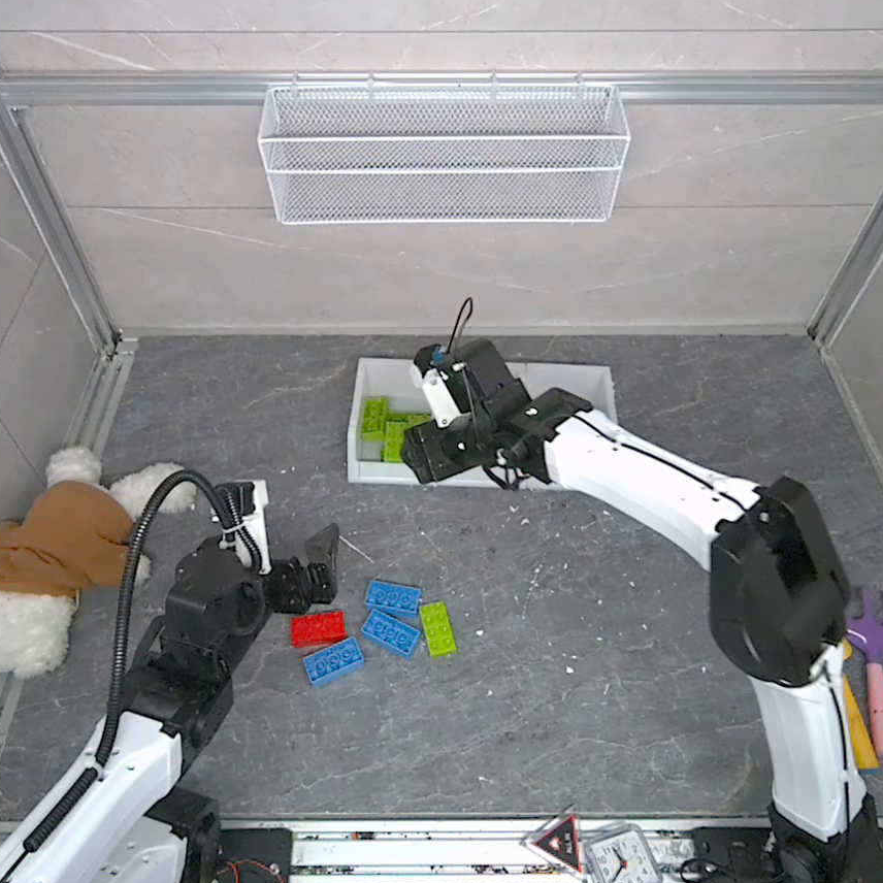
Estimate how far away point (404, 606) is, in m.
0.92
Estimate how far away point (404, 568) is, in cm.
96.6
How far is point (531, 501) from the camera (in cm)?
103.1
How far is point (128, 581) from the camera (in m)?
0.58
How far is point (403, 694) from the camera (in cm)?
86.6
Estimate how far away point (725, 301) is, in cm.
123.5
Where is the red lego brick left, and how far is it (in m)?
(307, 629), 0.893 m
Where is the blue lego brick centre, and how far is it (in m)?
(384, 630), 0.892 m
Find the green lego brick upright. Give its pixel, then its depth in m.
(439, 631), 0.904 m
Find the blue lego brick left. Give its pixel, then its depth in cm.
(323, 667), 87.2 cm
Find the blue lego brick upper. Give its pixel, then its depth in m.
(405, 600), 0.919 m
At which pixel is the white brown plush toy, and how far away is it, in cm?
(65, 546), 90.5 cm
